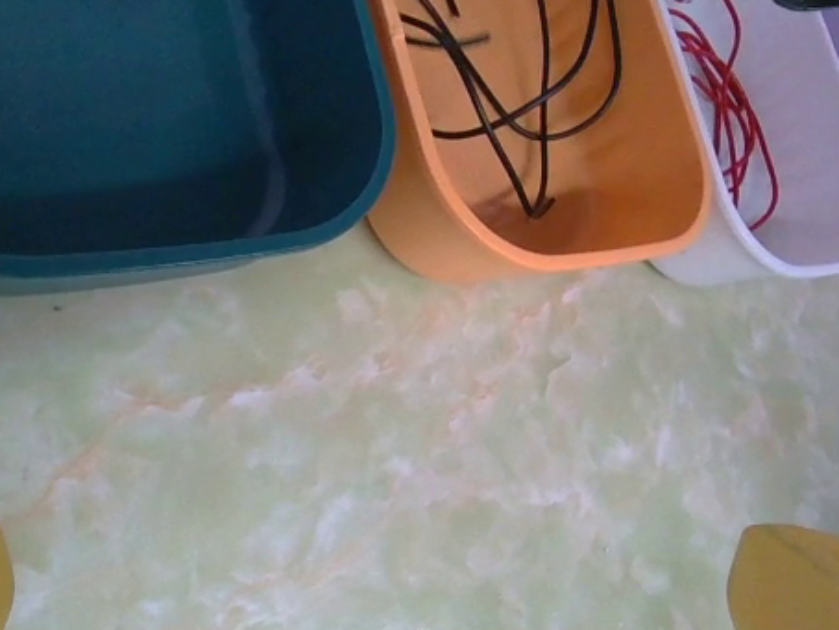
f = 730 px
Tell me the end-effector-frame translation to the empty teal tray near (x=67, y=67). Don't use digits.
Left eleven centimetres, up two centimetres, forward nineteen centimetres.
From the fingertips, how far forward (along the gripper axis) is the orange tray near (x=638, y=198)? Don't use digits.
Twenty-six centimetres.
Robot, how far are your fingertips from the white tray near (x=823, y=178)? Don't use digits.
Forty-five centimetres.
Would lining up on the orange tray near (x=638, y=198) mean heading right?
Yes.
